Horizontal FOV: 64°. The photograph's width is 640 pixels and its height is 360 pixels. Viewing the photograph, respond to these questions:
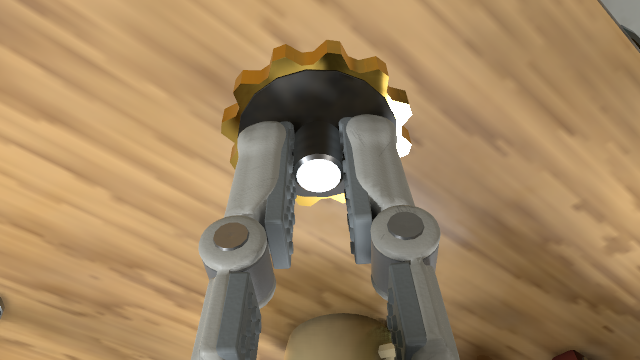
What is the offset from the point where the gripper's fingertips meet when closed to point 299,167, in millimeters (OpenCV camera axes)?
(-4, -1, -4)

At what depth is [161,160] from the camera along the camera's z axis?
26.7 cm

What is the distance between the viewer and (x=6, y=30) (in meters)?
0.217

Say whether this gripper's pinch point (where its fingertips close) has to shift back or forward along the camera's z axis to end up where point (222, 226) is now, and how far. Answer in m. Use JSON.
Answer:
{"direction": "back", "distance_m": 0.023}

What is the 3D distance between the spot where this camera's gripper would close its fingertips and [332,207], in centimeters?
17.4

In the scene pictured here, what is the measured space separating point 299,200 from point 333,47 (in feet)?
0.152

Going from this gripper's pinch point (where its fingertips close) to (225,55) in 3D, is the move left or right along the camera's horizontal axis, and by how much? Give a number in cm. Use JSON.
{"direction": "left", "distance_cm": 4.2}

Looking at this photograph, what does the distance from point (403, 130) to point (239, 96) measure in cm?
4.3

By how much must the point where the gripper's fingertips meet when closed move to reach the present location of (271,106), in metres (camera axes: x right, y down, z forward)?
(-0.011, -0.016, 0.001)

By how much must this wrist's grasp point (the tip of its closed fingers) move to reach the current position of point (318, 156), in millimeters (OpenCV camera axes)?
(0, -4, -6)

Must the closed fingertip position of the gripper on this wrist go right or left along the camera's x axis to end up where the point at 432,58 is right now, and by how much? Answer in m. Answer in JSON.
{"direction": "right", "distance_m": 0.051}

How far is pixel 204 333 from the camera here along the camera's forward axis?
0.269 ft

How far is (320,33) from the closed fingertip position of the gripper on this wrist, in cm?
11.8

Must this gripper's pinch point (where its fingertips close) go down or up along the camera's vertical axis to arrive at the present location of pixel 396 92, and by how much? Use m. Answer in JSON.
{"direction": "up", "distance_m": 0.020}

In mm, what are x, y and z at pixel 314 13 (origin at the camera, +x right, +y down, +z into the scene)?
(-2, -70, 215)

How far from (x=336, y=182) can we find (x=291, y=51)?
0.104 ft

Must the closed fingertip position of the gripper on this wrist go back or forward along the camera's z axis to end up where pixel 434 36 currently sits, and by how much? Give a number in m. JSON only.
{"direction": "forward", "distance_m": 0.103}

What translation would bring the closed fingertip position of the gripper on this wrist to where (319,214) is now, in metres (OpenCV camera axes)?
(0.000, 0.022, 0.177)

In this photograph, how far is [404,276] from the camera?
87 millimetres

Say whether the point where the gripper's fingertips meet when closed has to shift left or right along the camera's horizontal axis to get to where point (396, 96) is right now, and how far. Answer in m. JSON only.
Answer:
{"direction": "right", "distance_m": 0.019}
